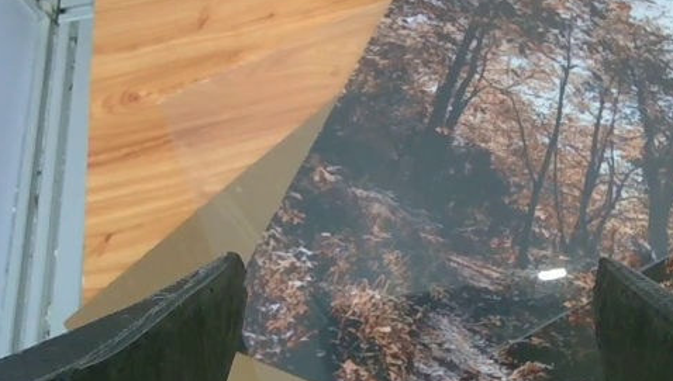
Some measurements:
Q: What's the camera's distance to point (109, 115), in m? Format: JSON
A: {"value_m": 0.515}
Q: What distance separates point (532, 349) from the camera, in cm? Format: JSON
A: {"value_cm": 35.1}
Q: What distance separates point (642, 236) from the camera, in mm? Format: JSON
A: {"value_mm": 369}
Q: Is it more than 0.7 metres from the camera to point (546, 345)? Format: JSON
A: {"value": false}
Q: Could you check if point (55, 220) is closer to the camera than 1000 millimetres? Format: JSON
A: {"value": true}
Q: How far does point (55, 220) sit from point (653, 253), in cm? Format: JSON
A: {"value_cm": 44.6}
